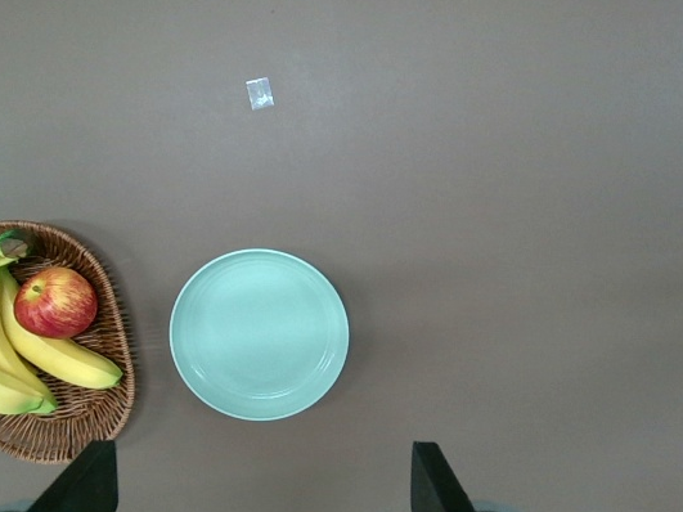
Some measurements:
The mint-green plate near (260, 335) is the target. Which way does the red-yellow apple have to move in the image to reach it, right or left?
right
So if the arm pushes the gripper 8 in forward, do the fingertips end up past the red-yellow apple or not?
no
